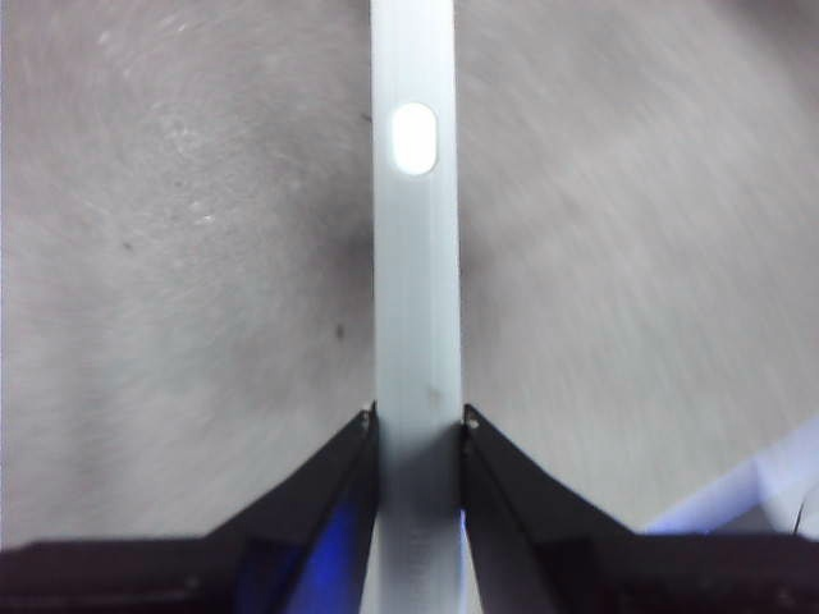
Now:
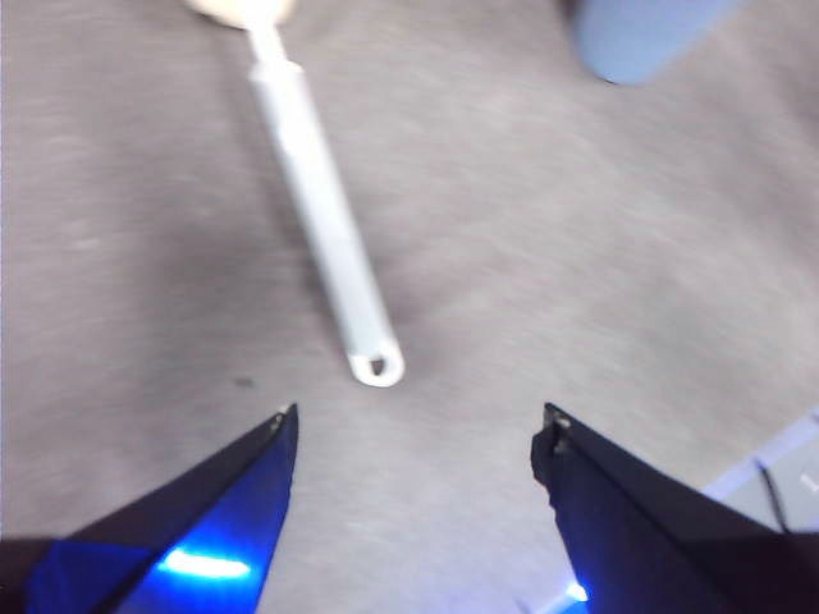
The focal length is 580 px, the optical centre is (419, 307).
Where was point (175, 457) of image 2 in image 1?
[292, 393]
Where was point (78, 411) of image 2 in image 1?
[216, 355]
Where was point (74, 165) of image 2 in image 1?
[205, 154]
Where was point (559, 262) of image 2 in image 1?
[643, 210]
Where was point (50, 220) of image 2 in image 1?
[189, 202]
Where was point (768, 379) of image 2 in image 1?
out of view
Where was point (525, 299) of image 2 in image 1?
[606, 248]
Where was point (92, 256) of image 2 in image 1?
[222, 229]
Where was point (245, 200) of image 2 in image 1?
[341, 172]
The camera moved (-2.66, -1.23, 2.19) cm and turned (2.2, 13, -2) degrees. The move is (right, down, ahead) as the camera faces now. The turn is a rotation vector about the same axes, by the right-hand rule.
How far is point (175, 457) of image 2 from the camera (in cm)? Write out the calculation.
Match in image 1: (292, 393)
Lens distortion: small
Corrected for the turn = (292, 393) rotated by (-2.2, -13, 2) degrees = (139, 417)
Shift in y = 417 − 457 = -40 px
Pixels from centre = 417 − 307 = 110 px
Depth = (focal length × move down − pixels from centre × move ahead) / shift = (580 × (-1.23) − 110 × 2.19) / (-40) = (-713.4 − 240.9) / (-40) = -954.3 / (-40) = 23.9 cm
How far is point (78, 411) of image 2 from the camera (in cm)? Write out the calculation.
Match in image 1: (216, 355)
Lens distortion: small
Corrected for the turn = (216, 355) rotated by (-2.2, -13, 2) degrees = (49, 374)
Shift in y = 374 − 411 = -37 px
Pixels from centre = 374 − 307 = 67 px
Depth = (focal length × move down − pixels from centre × move ahead) / shift = (580 × (-1.23) − 67 × 2.19) / (-37) = (-713.4 − 146.73) / (-37) = -860.13 / (-37) = 23.2 cm
